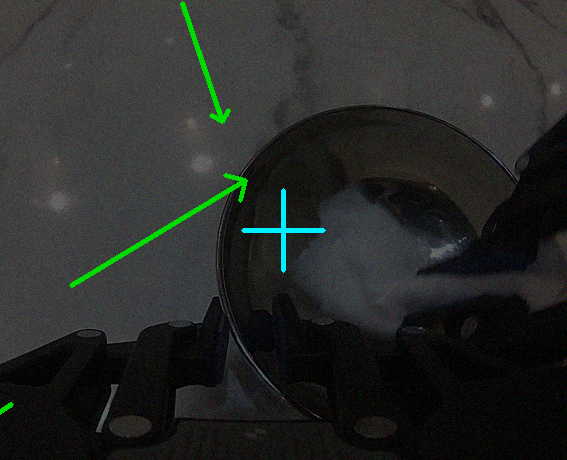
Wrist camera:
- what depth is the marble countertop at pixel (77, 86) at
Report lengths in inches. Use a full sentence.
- The z-distance from the camera to the marble countertop at pixel (77, 86) is 10.2 inches.
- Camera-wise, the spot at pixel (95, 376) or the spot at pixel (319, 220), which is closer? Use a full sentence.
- Of the spot at pixel (95, 376) and the spot at pixel (319, 220), the camera is closer to the spot at pixel (95, 376).
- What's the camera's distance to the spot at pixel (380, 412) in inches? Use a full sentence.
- The photo places the spot at pixel (380, 412) at a depth of 2.6 inches.
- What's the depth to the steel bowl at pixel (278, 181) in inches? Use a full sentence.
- From where the picture was taken, the steel bowl at pixel (278, 181) is about 6.6 inches away.
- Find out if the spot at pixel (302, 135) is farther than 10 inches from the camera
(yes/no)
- no
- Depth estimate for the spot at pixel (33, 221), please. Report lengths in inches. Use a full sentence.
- The depth of the spot at pixel (33, 221) is 8.5 inches.
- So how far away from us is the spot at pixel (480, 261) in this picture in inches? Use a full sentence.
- Relative to the camera, the spot at pixel (480, 261) sits at a depth of 5.7 inches.
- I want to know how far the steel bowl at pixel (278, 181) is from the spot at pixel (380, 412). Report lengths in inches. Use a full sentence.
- The actual distance between the steel bowl at pixel (278, 181) and the spot at pixel (380, 412) is close to 4.5 inches.
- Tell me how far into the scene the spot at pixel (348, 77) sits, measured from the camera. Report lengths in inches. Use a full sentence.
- From the lens, the spot at pixel (348, 77) is about 10.9 inches away.
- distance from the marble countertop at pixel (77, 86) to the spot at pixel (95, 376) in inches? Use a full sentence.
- The distance separating the marble countertop at pixel (77, 86) and the spot at pixel (95, 376) is roughly 9.7 inches.
